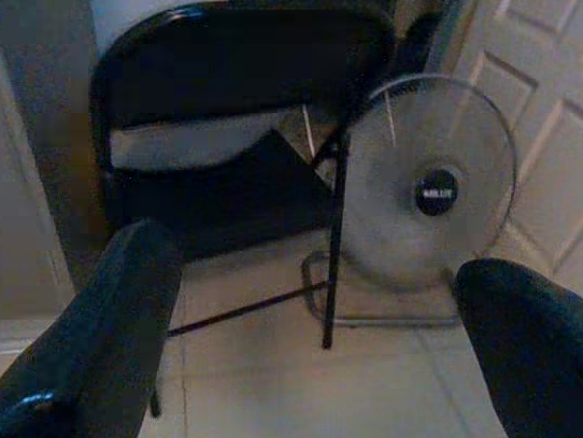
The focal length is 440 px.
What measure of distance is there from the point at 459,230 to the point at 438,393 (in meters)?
0.349

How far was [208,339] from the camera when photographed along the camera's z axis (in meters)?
0.957

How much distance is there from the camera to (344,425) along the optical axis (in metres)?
0.853

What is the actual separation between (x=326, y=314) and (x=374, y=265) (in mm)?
145

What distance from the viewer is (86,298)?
69mm

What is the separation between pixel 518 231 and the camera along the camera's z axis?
1062mm

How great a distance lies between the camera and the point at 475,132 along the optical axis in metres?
0.861

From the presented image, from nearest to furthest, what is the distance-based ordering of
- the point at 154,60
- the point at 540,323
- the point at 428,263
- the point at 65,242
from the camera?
1. the point at 540,323
2. the point at 154,60
3. the point at 65,242
4. the point at 428,263

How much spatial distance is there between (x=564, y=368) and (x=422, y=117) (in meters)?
0.811

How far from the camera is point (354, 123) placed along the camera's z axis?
730 millimetres

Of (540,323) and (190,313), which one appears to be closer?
(540,323)

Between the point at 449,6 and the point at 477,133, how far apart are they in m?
0.547

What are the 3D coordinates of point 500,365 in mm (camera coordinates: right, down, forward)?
(42, 29, 87)

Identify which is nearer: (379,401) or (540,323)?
(540,323)

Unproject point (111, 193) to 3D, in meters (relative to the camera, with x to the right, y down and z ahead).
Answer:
(-0.273, -0.039, 0.656)

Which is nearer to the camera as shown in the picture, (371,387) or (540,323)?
(540,323)

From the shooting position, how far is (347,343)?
0.995m

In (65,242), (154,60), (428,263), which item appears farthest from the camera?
(428,263)

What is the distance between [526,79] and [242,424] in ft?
3.183

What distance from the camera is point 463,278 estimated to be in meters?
0.105

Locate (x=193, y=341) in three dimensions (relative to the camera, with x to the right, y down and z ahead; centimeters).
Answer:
(-21.6, 27.0, 94.7)

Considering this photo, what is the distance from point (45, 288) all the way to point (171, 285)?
32.79 inches

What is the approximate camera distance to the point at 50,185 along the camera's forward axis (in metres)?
0.699
